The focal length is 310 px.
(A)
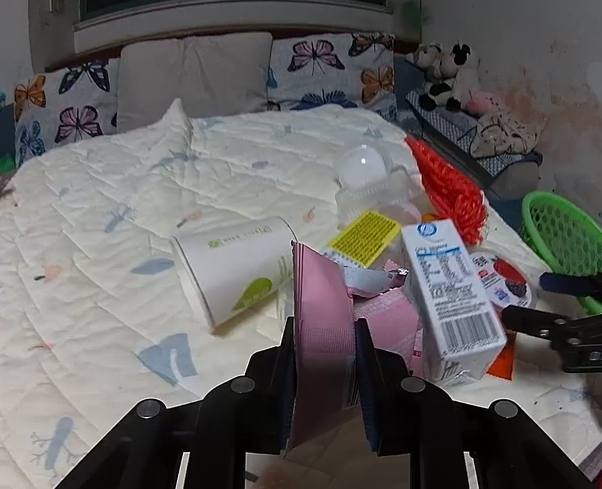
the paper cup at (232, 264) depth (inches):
7.8
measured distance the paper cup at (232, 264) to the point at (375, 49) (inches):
49.2
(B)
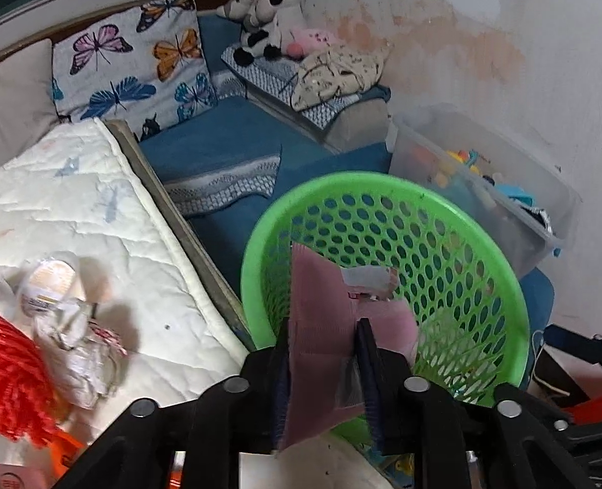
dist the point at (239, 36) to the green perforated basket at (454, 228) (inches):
47.4
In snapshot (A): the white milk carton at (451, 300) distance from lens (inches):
6.4
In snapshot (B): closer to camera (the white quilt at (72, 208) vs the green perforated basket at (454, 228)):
white quilt
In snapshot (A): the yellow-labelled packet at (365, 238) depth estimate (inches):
8.9
